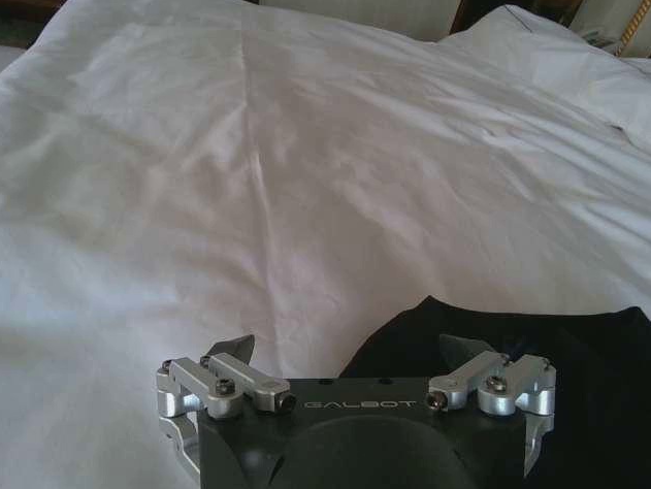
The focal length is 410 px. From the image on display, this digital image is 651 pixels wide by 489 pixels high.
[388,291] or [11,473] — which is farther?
[388,291]

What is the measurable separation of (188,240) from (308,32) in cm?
79.2

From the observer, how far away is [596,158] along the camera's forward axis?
62.0 cm

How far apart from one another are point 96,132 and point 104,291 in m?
0.236

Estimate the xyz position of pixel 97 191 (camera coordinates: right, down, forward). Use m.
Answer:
(-0.182, -0.042, 0.324)

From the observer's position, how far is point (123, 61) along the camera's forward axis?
574 millimetres

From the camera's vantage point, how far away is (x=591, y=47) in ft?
3.041

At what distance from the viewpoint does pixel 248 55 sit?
66.6 centimetres

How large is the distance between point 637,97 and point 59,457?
3.294ft

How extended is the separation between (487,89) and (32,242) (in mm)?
821

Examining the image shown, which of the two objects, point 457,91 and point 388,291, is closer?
point 388,291

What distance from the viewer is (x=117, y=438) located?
0.187 m

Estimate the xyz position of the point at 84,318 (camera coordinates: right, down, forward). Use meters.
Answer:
(-0.139, 0.043, 0.232)

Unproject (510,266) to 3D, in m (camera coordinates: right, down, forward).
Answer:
(0.165, 0.020, 0.361)

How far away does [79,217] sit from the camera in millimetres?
292

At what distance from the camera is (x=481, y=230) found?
39.9 cm

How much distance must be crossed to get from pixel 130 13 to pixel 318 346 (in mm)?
814

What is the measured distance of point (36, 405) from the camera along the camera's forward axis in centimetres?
19.3

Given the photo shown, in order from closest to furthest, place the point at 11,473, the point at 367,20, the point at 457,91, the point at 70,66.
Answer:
the point at 11,473 < the point at 70,66 < the point at 457,91 < the point at 367,20

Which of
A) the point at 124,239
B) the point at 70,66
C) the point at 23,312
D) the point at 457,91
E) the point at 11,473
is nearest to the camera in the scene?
the point at 11,473

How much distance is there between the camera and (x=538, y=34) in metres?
1.057

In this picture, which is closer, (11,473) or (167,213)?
(11,473)
